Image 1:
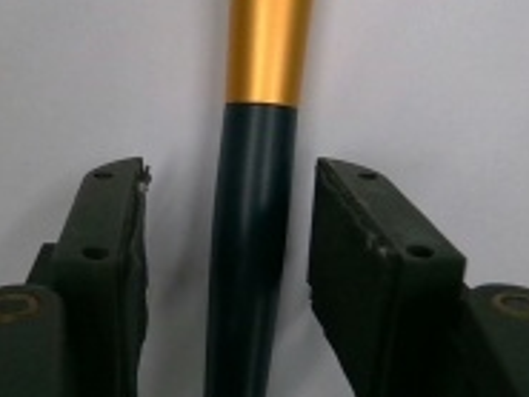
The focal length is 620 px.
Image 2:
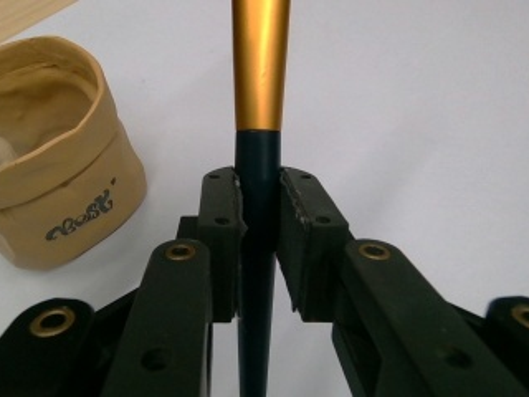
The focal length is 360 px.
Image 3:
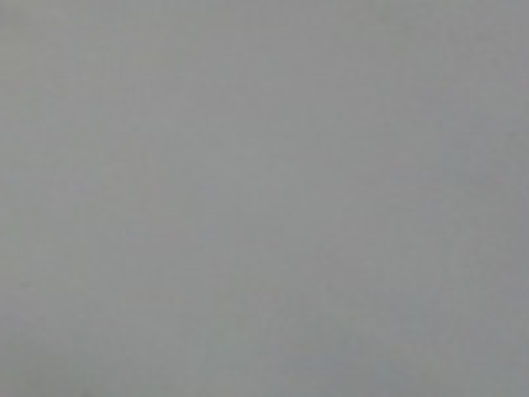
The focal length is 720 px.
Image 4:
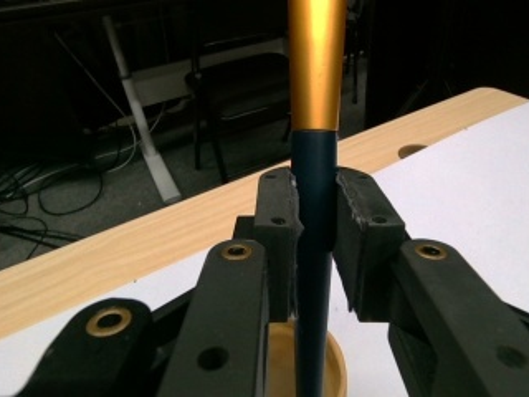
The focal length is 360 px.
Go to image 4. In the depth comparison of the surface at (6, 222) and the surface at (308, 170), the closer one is the surface at (308, 170).
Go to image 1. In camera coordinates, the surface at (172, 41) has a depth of one hundred twelve millimetres.
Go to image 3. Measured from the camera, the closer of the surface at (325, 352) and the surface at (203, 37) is the surface at (325, 352).
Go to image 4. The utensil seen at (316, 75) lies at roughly eighty-six millimetres from the camera.
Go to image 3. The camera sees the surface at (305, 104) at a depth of two hundred ninety-three millimetres.
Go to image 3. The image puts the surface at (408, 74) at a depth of three hundred fifteen millimetres.
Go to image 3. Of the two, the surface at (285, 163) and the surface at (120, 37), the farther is the surface at (120, 37).
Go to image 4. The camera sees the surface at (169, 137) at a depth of one thousand eight hundred seven millimetres.
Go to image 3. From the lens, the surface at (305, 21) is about three hundred forty-two millimetres away.
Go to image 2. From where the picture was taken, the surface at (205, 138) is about two hundred eighteen millimetres away.
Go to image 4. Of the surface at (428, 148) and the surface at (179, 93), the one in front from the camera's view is the surface at (428, 148).
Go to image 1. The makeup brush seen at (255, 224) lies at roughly ninety-four millimetres from the camera.
